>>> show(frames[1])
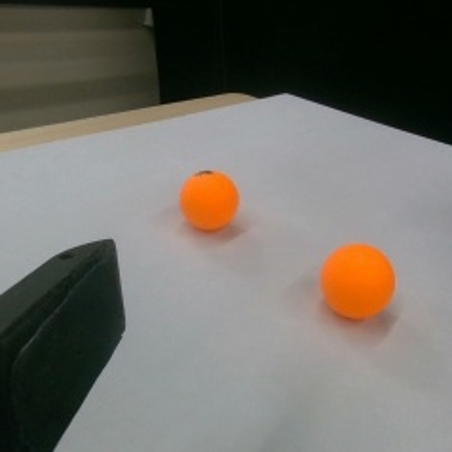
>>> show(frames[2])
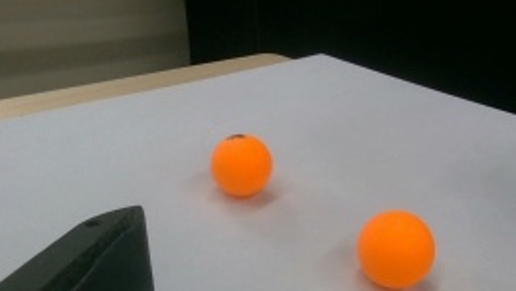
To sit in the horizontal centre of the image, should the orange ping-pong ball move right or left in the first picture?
Left
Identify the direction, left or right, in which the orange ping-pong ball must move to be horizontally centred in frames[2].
Left
